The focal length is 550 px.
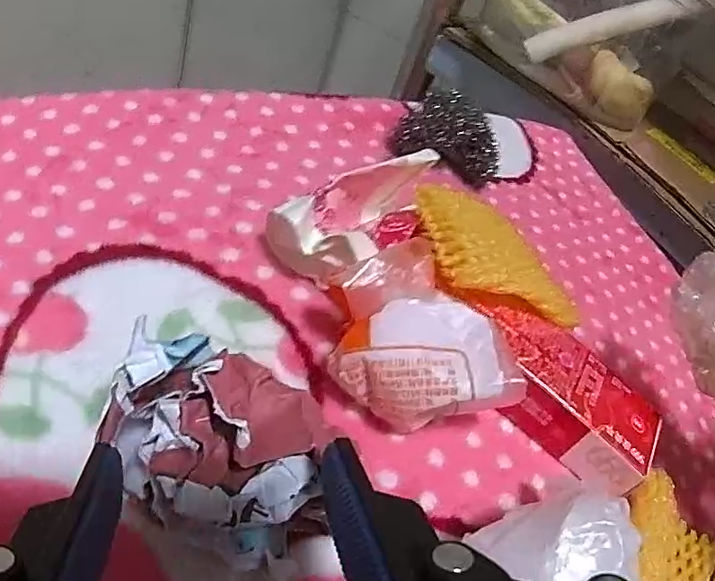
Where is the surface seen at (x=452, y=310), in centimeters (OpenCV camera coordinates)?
(3.2, 0.6, 18.5)

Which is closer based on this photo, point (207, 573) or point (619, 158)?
point (207, 573)

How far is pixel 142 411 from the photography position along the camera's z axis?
4.98 inches

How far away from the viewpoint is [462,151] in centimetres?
32.8

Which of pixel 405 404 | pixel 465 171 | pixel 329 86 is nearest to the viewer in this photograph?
pixel 405 404

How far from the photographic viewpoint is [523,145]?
40.5cm

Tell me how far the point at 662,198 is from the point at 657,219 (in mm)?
21

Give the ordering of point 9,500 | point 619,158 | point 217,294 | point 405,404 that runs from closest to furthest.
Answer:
point 9,500 → point 405,404 → point 217,294 → point 619,158

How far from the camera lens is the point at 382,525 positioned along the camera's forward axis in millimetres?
90

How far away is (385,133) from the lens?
0.341 meters

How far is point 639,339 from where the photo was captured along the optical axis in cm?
30.0

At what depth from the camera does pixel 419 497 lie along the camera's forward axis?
18.1 centimetres

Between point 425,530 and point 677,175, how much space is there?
48.3 cm

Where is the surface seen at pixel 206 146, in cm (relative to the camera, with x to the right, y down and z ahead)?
(-7.5, -7.5, 27.1)

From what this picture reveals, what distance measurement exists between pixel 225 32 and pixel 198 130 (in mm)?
740

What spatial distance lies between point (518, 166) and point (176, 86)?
0.752 meters

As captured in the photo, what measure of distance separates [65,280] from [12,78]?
68.0 centimetres

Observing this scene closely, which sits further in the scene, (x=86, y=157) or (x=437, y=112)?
(x=437, y=112)

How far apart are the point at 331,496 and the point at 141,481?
0.051 m

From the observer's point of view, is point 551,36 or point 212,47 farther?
point 212,47

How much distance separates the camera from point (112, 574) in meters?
0.127

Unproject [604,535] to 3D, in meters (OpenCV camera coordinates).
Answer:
(0.074, 0.066, 0.136)

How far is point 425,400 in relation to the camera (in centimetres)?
17.5
